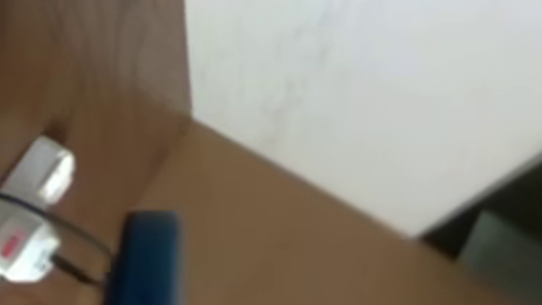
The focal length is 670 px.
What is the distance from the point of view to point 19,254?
47.7 cm

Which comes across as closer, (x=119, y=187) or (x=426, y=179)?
(x=426, y=179)

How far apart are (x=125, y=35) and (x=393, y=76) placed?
0.241 m

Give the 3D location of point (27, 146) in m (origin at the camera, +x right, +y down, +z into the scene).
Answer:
(-0.195, -0.005, 0.513)

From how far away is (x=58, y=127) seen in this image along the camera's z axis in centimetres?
55.2

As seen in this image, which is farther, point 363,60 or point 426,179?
point 426,179

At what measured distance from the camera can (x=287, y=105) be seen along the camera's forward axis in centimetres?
77.9

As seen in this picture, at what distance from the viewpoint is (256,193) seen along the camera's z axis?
96.3cm

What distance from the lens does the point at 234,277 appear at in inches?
36.08

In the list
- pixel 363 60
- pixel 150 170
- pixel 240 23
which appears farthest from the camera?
pixel 150 170

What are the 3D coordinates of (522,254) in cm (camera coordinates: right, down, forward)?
(33.1, 13.5, 94.8)

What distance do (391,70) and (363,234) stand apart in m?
0.393

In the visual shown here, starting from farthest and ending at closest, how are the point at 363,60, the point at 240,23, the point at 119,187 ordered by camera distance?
the point at 119,187
the point at 240,23
the point at 363,60

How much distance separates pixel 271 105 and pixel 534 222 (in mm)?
383

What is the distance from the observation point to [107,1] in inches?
20.07

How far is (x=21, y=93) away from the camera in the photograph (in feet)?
1.485

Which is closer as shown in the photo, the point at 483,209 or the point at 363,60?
the point at 363,60

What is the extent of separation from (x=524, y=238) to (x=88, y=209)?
1.923 feet

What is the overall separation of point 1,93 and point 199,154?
561mm

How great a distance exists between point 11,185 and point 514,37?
386mm

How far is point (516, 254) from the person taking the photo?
948 mm

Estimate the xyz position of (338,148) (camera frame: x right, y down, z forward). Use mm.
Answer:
(77, -6, 818)

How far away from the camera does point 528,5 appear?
1.455 ft
